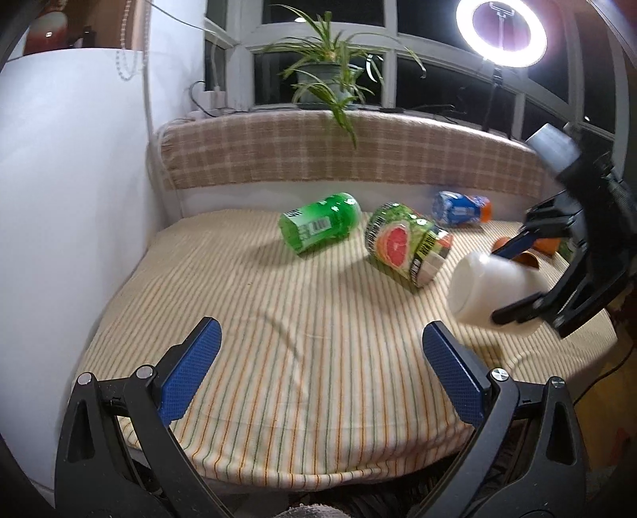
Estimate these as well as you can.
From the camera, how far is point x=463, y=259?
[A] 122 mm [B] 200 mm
[B] 200 mm

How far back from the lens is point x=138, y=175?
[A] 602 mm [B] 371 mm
[B] 371 mm

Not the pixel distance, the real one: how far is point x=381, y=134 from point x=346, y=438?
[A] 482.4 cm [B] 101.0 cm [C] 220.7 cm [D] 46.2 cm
[D] 46.2 cm

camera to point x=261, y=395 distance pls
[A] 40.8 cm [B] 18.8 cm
[B] 18.8 cm

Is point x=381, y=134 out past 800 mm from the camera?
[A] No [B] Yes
[A] No

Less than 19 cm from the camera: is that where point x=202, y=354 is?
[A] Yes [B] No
[A] Yes

